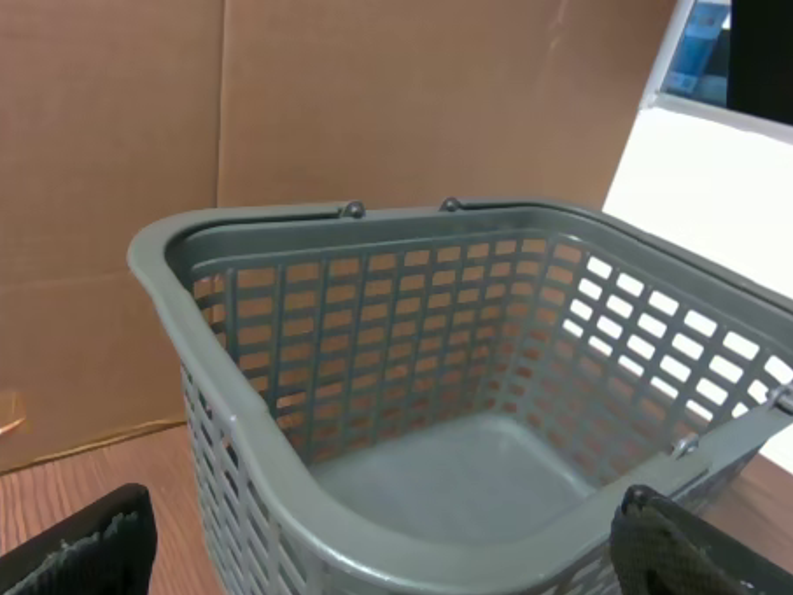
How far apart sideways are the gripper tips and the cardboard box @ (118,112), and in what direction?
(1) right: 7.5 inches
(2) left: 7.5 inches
(2)

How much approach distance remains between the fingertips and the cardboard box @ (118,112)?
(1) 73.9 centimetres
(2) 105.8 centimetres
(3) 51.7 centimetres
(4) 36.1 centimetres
(4)

